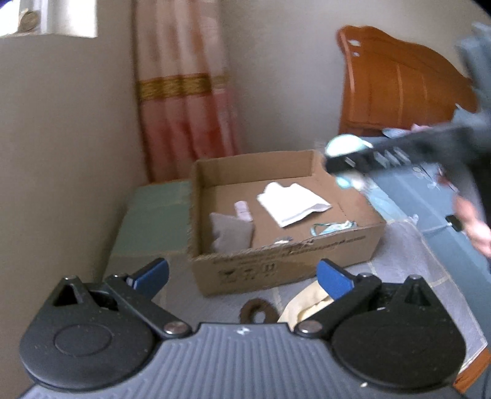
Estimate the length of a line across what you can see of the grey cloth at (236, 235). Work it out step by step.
True size ≈ 5.8 cm
Opposite edges: (212, 231), (251, 239)
Apparent size = sqrt((251 - 212)^2 + (239 - 231)^2) = 40 px
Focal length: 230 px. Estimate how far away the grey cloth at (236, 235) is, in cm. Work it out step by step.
Depth = focal length * true size / apparent size = 230 * 5.8 / 40 = 33.4 cm
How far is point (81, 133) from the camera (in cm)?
29.4
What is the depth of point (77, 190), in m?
0.280
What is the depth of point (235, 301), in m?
0.272
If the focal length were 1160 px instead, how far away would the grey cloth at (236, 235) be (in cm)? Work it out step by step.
Depth = focal length * true size / apparent size = 1160 * 5.8 / 40 = 168.2 cm
